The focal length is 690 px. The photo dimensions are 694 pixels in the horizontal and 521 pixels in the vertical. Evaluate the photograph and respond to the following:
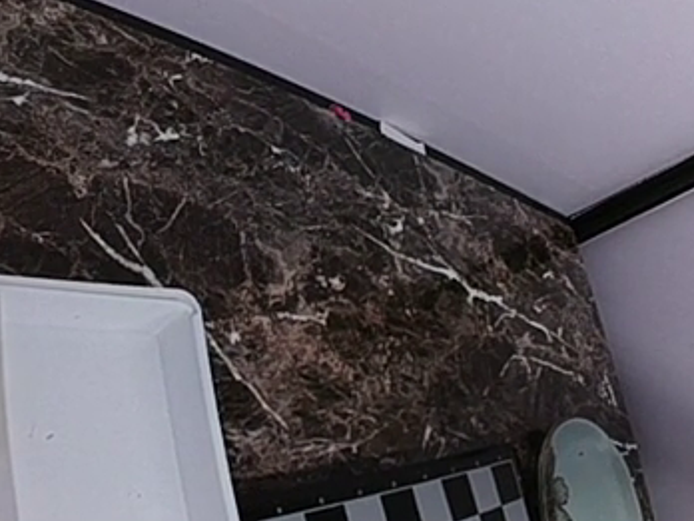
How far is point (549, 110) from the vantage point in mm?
690

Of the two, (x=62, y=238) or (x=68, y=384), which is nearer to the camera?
(x=68, y=384)

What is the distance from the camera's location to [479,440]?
1.733 ft

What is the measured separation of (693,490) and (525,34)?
57.8 cm

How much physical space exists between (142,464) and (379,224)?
0.988ft

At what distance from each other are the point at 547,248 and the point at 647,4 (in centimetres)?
31.7

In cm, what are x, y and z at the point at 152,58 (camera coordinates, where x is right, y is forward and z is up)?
(-13.8, 45.9, 14.3)

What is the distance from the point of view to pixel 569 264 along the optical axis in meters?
0.808

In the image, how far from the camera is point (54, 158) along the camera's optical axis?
0.371m

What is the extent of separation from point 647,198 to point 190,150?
2.125ft

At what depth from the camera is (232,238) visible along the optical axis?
44.2 cm

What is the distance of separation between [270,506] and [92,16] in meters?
0.341

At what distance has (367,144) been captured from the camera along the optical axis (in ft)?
1.984

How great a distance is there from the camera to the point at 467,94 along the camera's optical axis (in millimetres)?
647

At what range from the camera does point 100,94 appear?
0.413 metres

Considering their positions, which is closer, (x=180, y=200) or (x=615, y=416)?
(x=180, y=200)

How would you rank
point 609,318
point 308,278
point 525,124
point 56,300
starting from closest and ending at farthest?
point 56,300 < point 308,278 < point 525,124 < point 609,318

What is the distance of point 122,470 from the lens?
0.315m

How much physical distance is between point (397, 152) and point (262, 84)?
0.516 ft

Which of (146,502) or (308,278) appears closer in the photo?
(146,502)

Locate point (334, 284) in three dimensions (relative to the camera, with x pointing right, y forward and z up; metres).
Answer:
(-0.009, 0.490, -0.017)

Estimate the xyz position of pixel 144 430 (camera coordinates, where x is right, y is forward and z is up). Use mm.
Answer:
(-105, 334, -85)

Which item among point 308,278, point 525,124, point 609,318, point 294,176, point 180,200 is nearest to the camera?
point 180,200
